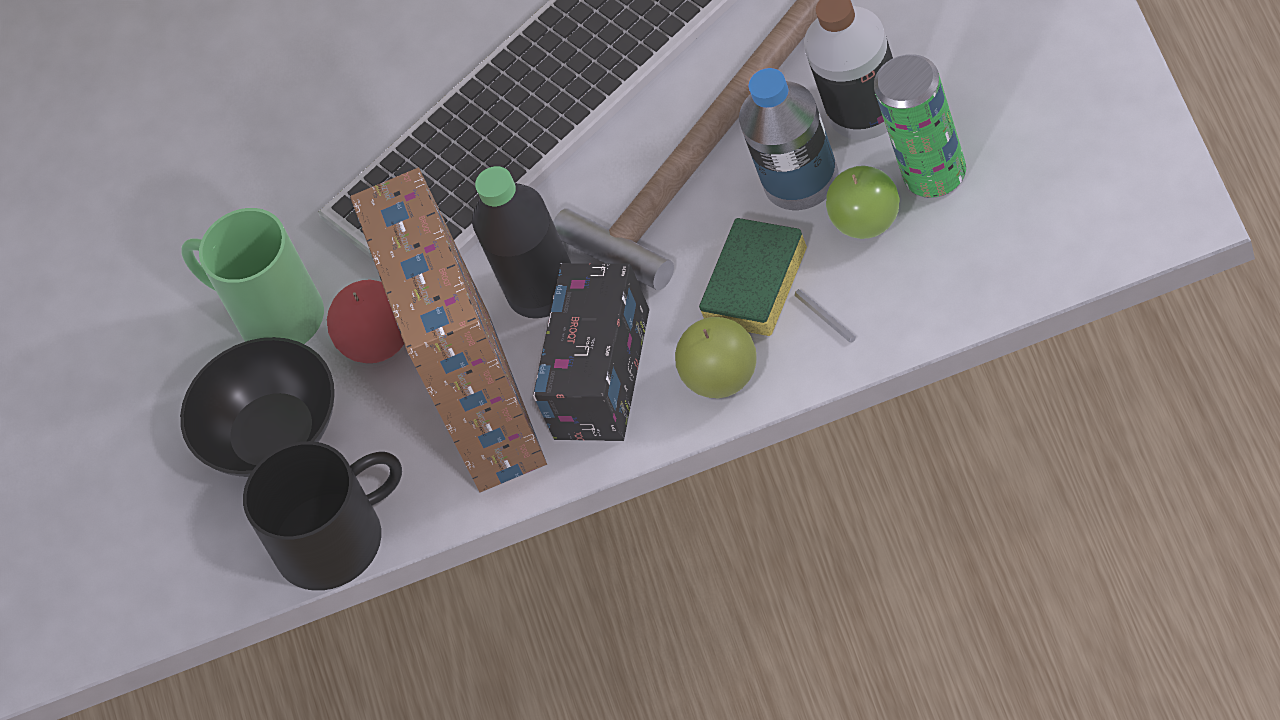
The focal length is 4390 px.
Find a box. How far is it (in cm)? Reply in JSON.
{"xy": [447, 330], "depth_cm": 337.8}
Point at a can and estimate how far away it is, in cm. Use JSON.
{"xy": [920, 125], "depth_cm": 351.6}
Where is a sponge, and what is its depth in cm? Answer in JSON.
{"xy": [754, 275], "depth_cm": 356.9}
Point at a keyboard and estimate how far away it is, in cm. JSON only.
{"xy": [531, 102], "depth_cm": 373.4}
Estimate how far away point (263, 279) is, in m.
3.591
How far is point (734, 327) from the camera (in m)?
3.514
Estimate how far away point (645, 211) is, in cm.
363.6
